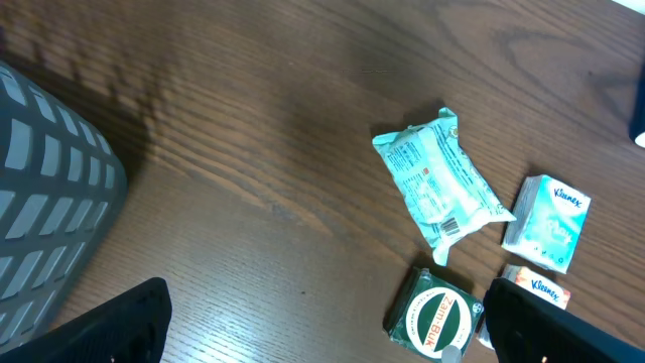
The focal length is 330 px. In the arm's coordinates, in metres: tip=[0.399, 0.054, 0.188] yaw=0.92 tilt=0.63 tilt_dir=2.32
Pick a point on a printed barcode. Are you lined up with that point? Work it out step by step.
Printed barcode: pixel (448, 226)
Spot straight below the gripper: (296, 256)
Error right in the picture ≈ 0.125 m
Error up in the picture ≈ 0.026 m
Picture right, in the arm's axes = (cos(yaw), sin(yaw)) = (cos(0.92), sin(0.92)) = (0.606, 0.796)
Picture up, in the arm's axes = (-sin(yaw), cos(yaw)) = (-0.796, 0.606)
Move = error right · picture right + error up · picture up = 0.125 · (0.606, 0.796) + 0.026 · (-0.796, 0.606) = (0.055, 0.115) m
Target = tip + move = (0.399, 0.054) + (0.055, 0.115) = (0.454, 0.169) m
Length of the move = √(0.055² + 0.115²) = 0.127 m
Lined up (within 0.02 m)? 0.127 ≥ 0.02, so no
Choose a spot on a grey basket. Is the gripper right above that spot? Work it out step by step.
Grey basket: pixel (63, 185)
Spot straight below the gripper: (296, 256)
Error right in the picture ≈ -0.133 m
Error up in the picture ≈ 0.044 m
Picture right, in the arm's axes = (cos(yaw), sin(yaw)) = (cos(0.92), sin(0.92)) = (0.606, 0.796)
Picture up, in the arm's axes = (-sin(yaw), cos(yaw)) = (-0.796, 0.606)
Move = error right · picture right + error up · picture up = -0.133 · (0.606, 0.796) + 0.044 · (-0.796, 0.606) = (-0.116, -0.079) m
Target = tip + move = (0.399, 0.054) + (-0.116, -0.079) = (0.283, -0.025) m
Length of the move = √((-0.116)² + (-0.079)²) = 0.140 m
Lined up (within 0.02 m)? 0.140 ≥ 0.02, so no
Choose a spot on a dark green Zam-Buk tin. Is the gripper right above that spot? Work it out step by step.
Dark green Zam-Buk tin: pixel (433, 321)
Spot straight below the gripper: (296, 256)
Error right in the picture ≈ 0.112 m
Error up in the picture ≈ -0.051 m
Picture right, in the arm's axes = (cos(yaw), sin(yaw)) = (cos(0.92), sin(0.92)) = (0.606, 0.796)
Picture up, in the arm's axes = (-sin(yaw), cos(yaw)) = (-0.796, 0.606)
Move = error right · picture right + error up · picture up = 0.112 · (0.606, 0.796) + (-0.051) · (-0.796, 0.606) = (0.108, 0.058) m
Target = tip + move = (0.399, 0.054) + (0.108, 0.058) = (0.507, 0.112) m
Length of the move = √(0.108² + 0.058²) = 0.123 m
Lined up (within 0.02 m)? 0.123 ≥ 0.02, so no
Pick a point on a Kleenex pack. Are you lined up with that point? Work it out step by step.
Kleenex pack: pixel (551, 206)
Spot straight below the gripper: (296, 256)
Error right in the picture ≈ 0.221 m
Error up in the picture ≈ 0.044 m
Picture right, in the arm's axes = (cos(yaw), sin(yaw)) = (cos(0.92), sin(0.92)) = (0.606, 0.796)
Picture up, in the arm's axes = (-sin(yaw), cos(yaw)) = (-0.796, 0.606)
Move = error right · picture right + error up · picture up = 0.221 · (0.606, 0.796) + 0.044 · (-0.796, 0.606) = (0.099, 0.203) m
Target = tip + move = (0.399, 0.054) + (0.099, 0.203) = (0.498, 0.257) m
Length of the move = √(0.099² + 0.203²) = 0.226 m
Lined up (within 0.02 m)? 0.226 ≥ 0.02, so no
